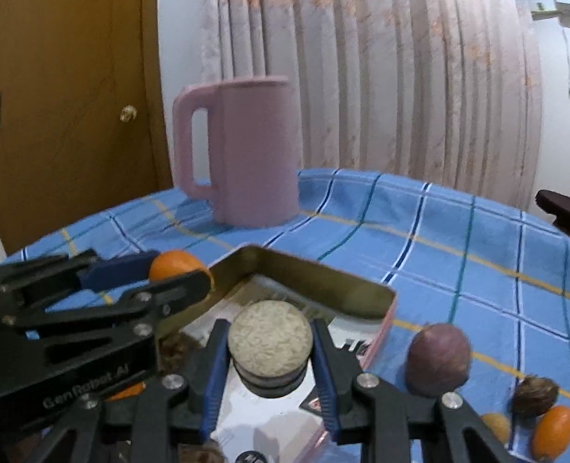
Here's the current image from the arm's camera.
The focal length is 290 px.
Which one is deeper in the image, the spot at pixel column 164, row 340 or the purple fruit seen at column 438, row 359? Tell me briefly.
=> the spot at pixel column 164, row 340
Check if the spot at pixel column 243, row 130 is closer to camera than the spot at pixel column 127, row 333.
=> No.
Estimate how far from the lens the spot at pixel column 120, row 373 is. Report lengths in cm. Tell me briefly.
=> Its depth is about 7.2 centimetres.
From the camera's point of view, how much farther is the spot at pixel column 267, row 70 than the spot at pixel column 130, row 427 in cm? Tell me briefly.
=> Close to 86.2 centimetres.
How far into the scene is the spot at pixel column 265, row 448, counting from the camera in cm? Tell me briefly.
=> About 13.3 centimetres from the camera.
